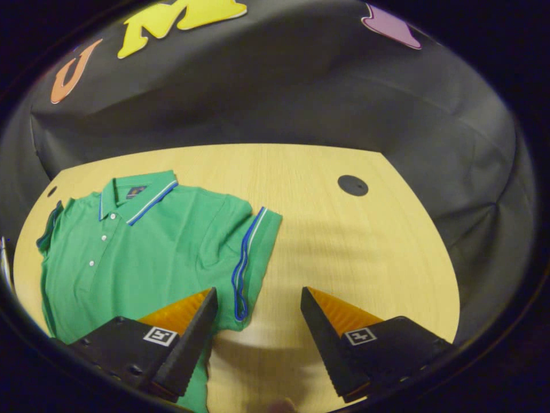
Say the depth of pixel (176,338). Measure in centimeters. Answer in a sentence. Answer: The distance from the camera to pixel (176,338) is 5.7 cm.
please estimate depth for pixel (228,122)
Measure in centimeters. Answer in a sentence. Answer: The depth of pixel (228,122) is 35.8 cm.
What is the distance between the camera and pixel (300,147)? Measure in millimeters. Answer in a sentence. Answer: The estimated depth of pixel (300,147) from the camera is 380 mm.
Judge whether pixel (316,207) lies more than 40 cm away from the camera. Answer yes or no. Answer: no
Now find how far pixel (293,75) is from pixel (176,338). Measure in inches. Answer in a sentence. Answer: The straight-line distance between pixel (176,338) and pixel (293,75) is 16.7 in.
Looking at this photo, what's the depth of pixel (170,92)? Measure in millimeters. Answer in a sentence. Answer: Pixel (170,92) is at a depth of 274 mm.
